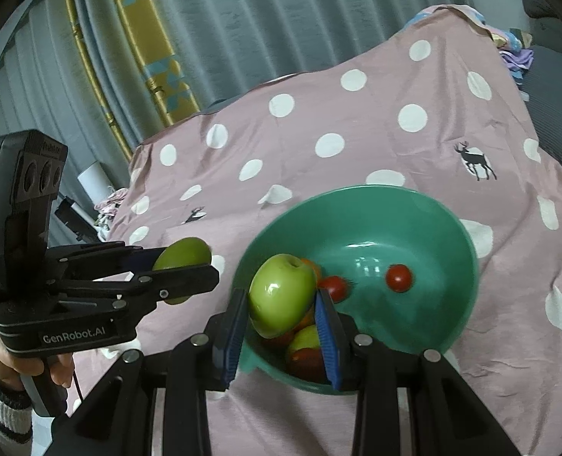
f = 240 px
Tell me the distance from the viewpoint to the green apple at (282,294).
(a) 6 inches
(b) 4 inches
(b)
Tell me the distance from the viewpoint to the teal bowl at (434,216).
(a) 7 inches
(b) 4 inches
(a)
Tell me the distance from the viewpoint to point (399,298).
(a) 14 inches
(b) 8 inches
(b)
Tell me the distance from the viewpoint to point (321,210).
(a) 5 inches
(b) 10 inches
(b)
